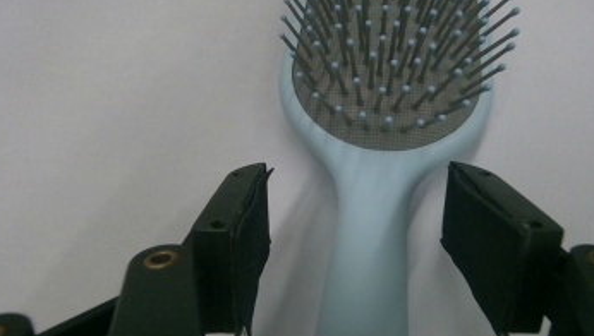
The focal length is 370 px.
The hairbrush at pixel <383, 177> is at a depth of 9.3 cm.
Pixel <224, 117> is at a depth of 14.2 cm.
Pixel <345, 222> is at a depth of 9.0 cm.
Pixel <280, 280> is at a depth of 11.7 cm.
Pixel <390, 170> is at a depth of 9.4 cm.
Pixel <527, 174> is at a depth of 12.9 cm.
